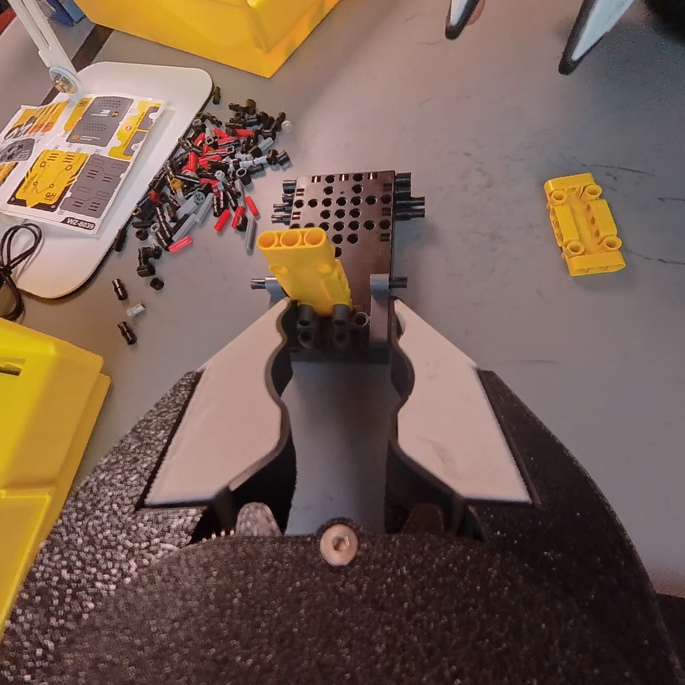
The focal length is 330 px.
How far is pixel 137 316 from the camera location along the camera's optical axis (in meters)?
0.214

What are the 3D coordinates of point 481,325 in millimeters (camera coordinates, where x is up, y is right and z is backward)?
(9, 71, -165)

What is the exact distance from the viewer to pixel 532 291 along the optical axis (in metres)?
0.165

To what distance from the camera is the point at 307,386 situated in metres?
0.175

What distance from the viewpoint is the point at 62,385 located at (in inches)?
6.16

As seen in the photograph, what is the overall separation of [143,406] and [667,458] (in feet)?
0.835

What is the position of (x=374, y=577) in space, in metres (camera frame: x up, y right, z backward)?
(-0.035, 0.005, -0.049)

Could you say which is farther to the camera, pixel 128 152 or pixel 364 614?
pixel 128 152

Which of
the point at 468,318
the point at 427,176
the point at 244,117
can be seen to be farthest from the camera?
the point at 244,117

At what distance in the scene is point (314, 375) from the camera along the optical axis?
6.92 inches

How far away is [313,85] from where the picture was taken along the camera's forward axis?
0.250 m

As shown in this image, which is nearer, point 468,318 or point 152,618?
point 152,618

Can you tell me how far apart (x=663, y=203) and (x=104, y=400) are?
0.327 metres

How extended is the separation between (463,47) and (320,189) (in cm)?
16.7

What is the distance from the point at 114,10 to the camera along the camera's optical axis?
0.304 metres

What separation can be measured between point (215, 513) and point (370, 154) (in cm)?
22.5

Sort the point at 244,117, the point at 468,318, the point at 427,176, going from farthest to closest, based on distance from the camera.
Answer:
the point at 244,117, the point at 427,176, the point at 468,318

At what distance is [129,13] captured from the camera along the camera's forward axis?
0.962 ft

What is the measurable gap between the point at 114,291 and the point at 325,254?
0.181 m

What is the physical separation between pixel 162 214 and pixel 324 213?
0.426ft

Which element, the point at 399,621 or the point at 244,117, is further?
the point at 244,117

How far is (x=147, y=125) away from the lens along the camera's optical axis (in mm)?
262

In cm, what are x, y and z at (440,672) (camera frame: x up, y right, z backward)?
(-4.0, 1.2, -4.1)
